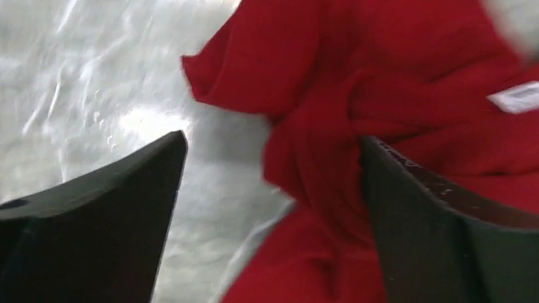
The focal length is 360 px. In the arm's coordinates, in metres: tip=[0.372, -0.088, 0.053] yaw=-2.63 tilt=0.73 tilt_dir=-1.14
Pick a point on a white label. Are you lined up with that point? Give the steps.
White label: pixel (531, 96)
Going straight down, the gripper lands at: (269, 123)
Offset right in the picture ≈ 0.125 m
Offset up in the picture ≈ 0.016 m
Picture right, in the arm's axes = (cos(yaw), sin(yaw)) = (cos(-2.63), sin(-2.63)) = (-0.872, -0.490)
Picture up, in the arm's axes = (-sin(yaw), cos(yaw)) = (0.490, -0.872)
Move = offset right × picture right + offset up × picture up = 0.125 × (-0.872, -0.490) + 0.016 × (0.490, -0.872) = (-0.101, -0.075) m
Target = tip + move = (0.372, -0.088) + (-0.101, -0.075) = (0.271, -0.163) m
Distance to move = √((-0.101)² + (-0.075)²) = 0.126 m
Lined up (within 0.02 m)? 0.126 ≥ 0.02, so no
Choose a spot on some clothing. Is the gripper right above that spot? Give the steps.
Clothing: pixel (359, 33)
Going straight down, the gripper lands at: (269, 123)
Offset right in the picture ≈ 0.044 m
Offset up in the picture ≈ 0.045 m
Picture right, in the arm's axes = (cos(yaw), sin(yaw)) = (cos(-2.63), sin(-2.63)) = (-0.872, -0.490)
Picture up, in the arm's axes = (-sin(yaw), cos(yaw)) = (0.490, -0.872)
Move = offset right × picture right + offset up × picture up = 0.044 × (-0.872, -0.490) + 0.045 × (0.490, -0.872) = (-0.016, -0.061) m
Target = tip + move = (0.372, -0.088) + (-0.016, -0.061) = (0.356, -0.149) m
Distance to move = √((-0.016)² + (-0.061)²) = 0.063 m
Lined up (within 0.02 m)? 0.063 ≥ 0.02, so no
